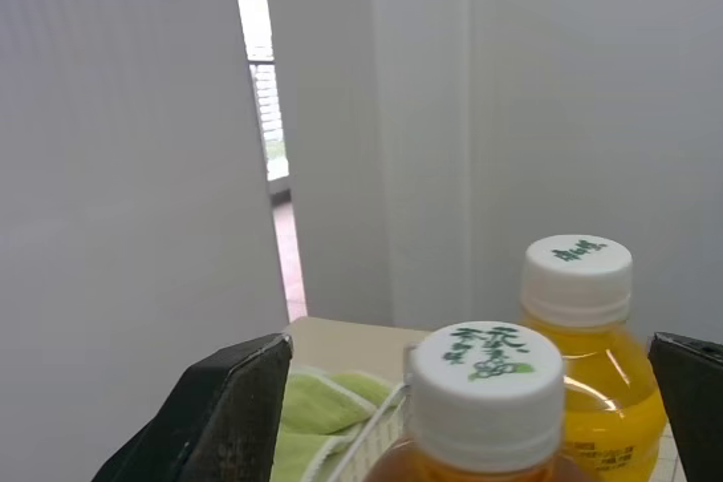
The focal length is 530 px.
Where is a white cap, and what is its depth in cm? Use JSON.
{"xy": [484, 377], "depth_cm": 9.0}
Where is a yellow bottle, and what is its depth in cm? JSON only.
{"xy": [576, 275], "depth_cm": 13.4}
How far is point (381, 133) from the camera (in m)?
0.81
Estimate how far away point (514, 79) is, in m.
0.83
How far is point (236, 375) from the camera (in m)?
0.07
